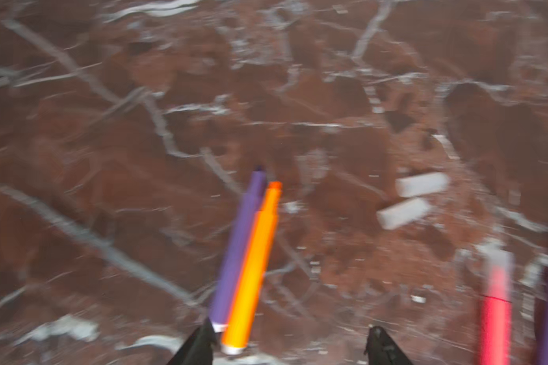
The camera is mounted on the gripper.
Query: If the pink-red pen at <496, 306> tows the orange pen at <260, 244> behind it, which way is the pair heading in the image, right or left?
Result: Right.
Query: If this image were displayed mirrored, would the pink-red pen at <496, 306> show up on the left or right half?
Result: Left.
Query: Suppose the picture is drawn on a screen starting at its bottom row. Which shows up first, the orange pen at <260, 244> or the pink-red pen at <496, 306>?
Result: The pink-red pen.
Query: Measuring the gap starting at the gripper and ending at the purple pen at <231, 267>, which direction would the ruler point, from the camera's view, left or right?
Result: Left.
